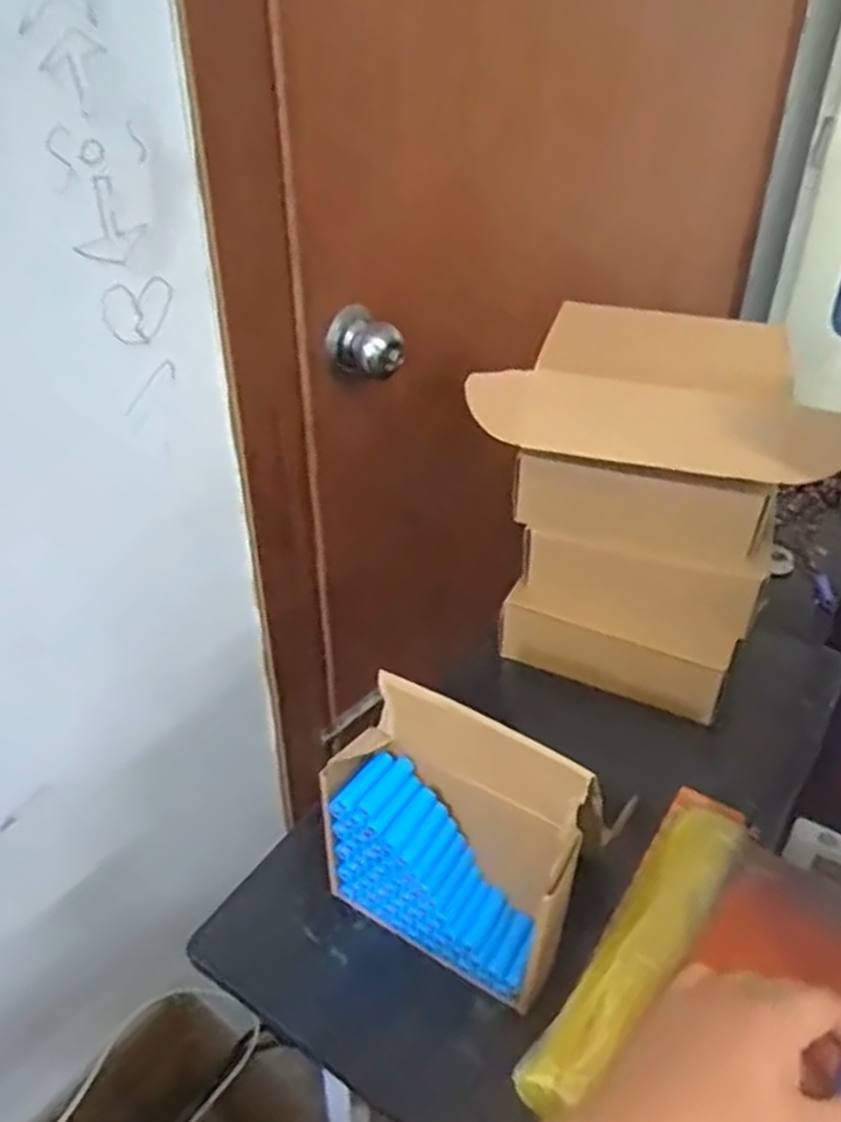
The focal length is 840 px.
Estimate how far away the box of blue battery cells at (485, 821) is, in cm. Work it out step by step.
Edge pixels: (325, 765), (570, 899)
True span ≈ 19.4 cm
Span in pixels = sqrt((570 - 325)^2 + (899 - 765)^2) = 279 px
Distance from the camera = focal length * true span / span in pixels = 840 * 19.4 / 279 = 58.4 cm
